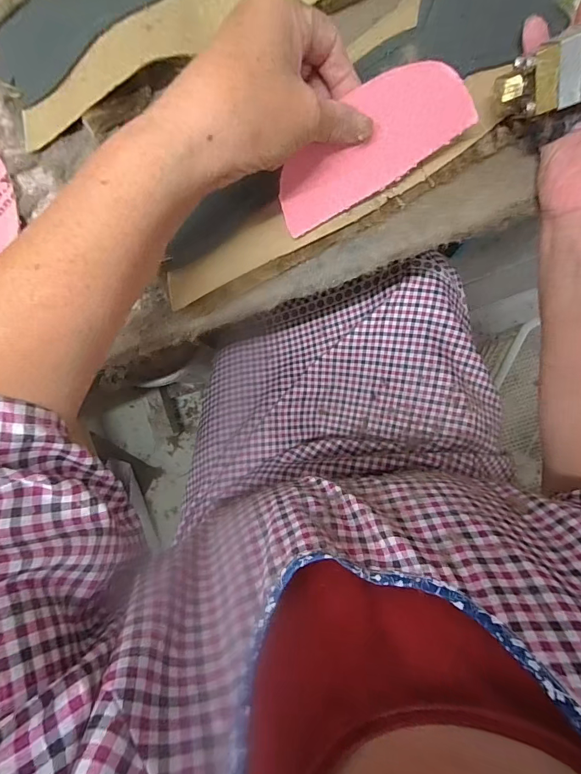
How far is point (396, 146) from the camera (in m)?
0.244
